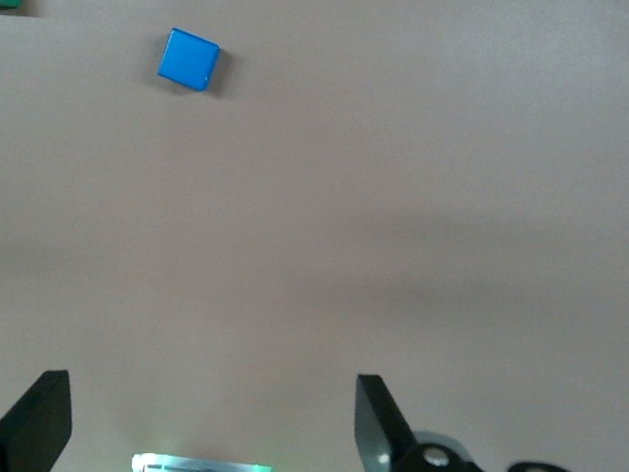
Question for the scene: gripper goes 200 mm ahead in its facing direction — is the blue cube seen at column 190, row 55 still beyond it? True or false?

true

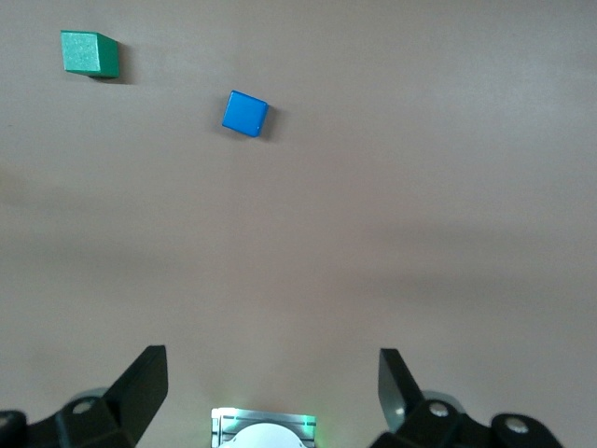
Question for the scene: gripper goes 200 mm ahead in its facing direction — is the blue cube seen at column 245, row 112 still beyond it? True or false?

true

